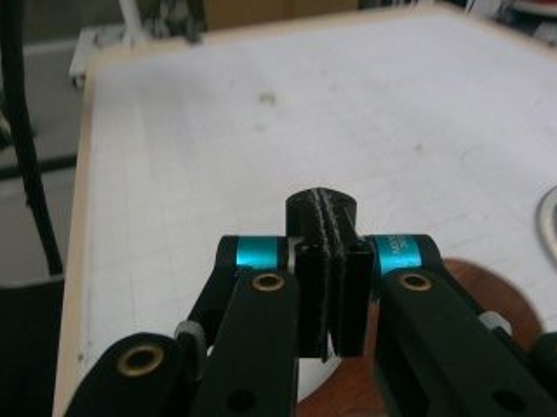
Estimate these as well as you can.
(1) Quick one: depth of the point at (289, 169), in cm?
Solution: I'd estimate 29.4 centimeters.
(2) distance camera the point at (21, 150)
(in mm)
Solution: Approximately 402 millimeters.
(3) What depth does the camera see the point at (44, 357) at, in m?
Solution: Around 0.306 meters.
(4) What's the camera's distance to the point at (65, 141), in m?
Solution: Around 1.506 meters.
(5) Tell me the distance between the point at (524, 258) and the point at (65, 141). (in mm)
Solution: About 1654 millimeters apart.
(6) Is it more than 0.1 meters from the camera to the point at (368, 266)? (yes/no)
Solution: No.
